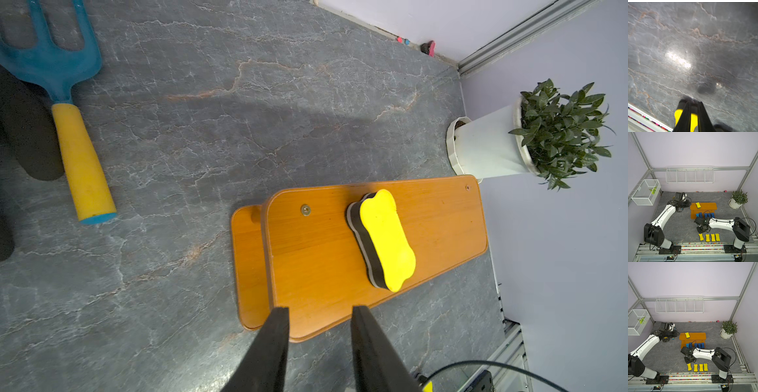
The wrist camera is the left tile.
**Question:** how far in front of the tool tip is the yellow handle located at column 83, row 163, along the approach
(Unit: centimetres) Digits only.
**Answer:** 12.0

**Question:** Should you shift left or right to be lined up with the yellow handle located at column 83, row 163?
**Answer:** left

